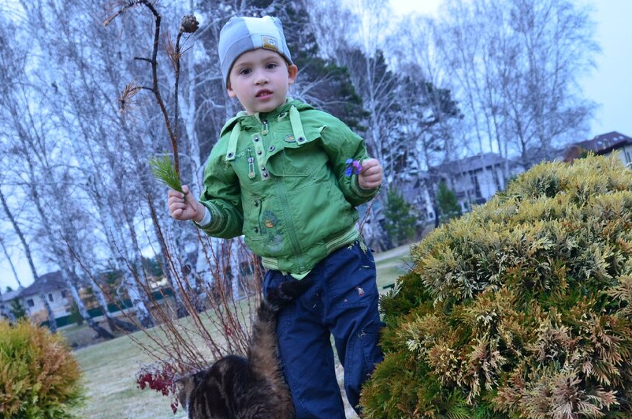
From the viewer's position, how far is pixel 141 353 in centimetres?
1205

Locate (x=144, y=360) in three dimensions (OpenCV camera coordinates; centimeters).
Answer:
(-320, 281, 1057)

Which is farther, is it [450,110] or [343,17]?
[450,110]

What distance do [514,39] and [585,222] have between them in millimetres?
26564

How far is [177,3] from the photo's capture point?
12.5 meters

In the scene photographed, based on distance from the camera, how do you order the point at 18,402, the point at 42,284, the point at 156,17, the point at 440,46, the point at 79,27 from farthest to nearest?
1. the point at 440,46
2. the point at 42,284
3. the point at 79,27
4. the point at 18,402
5. the point at 156,17

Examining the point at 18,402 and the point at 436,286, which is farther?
the point at 18,402

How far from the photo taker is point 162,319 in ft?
13.5

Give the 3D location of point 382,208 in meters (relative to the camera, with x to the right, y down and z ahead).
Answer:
(3.20, -0.01, 28.27)

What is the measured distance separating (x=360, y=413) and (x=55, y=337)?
3948 millimetres

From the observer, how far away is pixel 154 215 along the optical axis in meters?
3.28

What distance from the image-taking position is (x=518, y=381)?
198cm

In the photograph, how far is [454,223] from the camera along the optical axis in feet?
8.45

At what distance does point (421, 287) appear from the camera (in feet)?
8.26

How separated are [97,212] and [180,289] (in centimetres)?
1421

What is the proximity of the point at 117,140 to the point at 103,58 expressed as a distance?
2085mm

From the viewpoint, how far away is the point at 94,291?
50.2ft

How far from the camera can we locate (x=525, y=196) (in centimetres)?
273

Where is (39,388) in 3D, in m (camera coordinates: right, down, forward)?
(-2.35, 1.51, 4.75)

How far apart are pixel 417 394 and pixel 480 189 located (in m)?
42.0

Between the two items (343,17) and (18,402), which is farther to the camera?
(343,17)

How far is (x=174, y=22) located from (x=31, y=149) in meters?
7.88

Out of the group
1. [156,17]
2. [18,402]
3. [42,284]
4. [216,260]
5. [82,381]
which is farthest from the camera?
[42,284]
